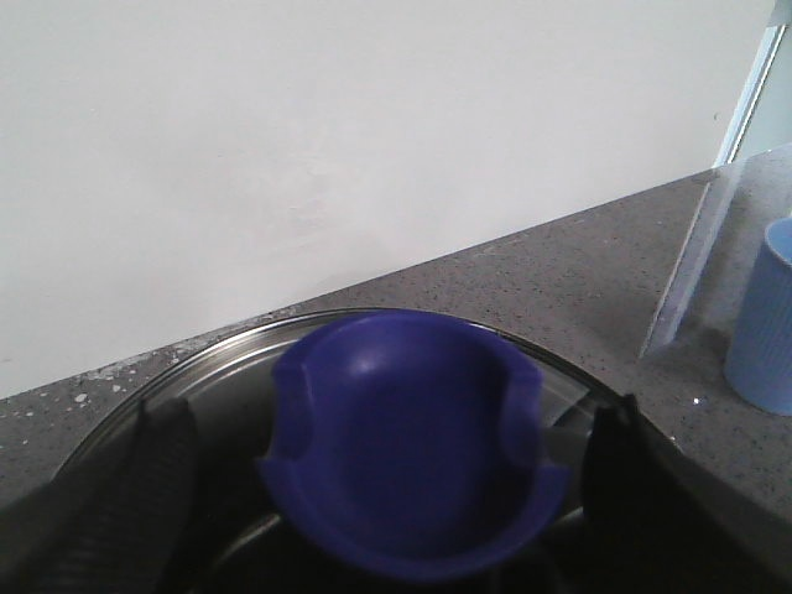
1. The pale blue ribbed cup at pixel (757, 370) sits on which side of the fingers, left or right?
right
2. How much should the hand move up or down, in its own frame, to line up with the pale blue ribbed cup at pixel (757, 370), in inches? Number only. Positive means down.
4.8
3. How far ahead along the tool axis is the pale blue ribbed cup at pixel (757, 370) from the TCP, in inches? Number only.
9.5
